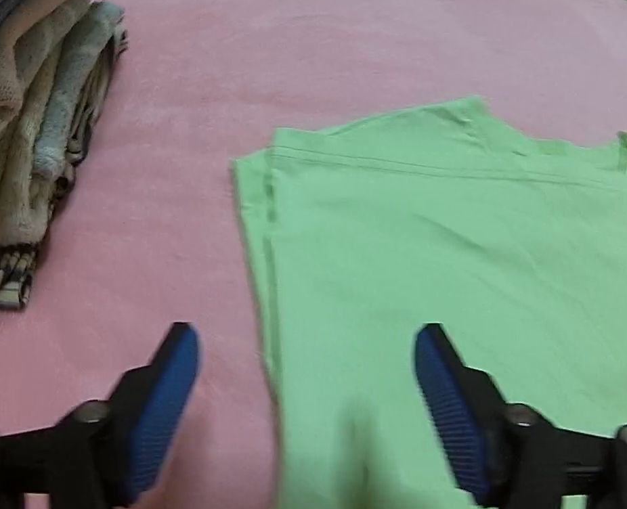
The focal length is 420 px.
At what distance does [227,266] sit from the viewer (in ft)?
0.729

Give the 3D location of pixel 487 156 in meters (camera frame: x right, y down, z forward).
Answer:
(0.125, -0.069, 0.275)

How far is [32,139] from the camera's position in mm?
194

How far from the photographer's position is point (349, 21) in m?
0.348

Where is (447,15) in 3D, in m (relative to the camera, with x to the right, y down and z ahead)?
(0.146, -0.252, 0.379)

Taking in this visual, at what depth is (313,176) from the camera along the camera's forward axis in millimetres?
243

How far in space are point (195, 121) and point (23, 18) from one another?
0.456 ft

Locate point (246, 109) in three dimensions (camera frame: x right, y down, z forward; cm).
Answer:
(-4.7, -10.1, 27.9)

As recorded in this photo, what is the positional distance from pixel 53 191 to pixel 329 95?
20.4 cm

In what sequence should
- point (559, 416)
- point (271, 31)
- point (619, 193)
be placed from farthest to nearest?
point (271, 31) → point (619, 193) → point (559, 416)

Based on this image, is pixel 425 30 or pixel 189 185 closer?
pixel 189 185

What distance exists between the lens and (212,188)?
245 millimetres

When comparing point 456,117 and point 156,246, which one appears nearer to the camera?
point 156,246

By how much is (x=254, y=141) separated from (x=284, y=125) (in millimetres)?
25

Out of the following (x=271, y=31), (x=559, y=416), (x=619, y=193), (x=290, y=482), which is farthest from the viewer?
(x=271, y=31)

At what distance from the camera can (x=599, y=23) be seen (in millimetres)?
452

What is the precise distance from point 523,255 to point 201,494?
0.748 feet

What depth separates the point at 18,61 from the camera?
173 millimetres

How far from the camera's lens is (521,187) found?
26.7cm

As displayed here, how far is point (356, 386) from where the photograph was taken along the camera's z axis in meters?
0.193

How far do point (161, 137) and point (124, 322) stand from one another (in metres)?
0.130

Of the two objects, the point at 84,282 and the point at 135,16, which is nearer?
the point at 84,282

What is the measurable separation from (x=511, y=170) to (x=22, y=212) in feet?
1.027
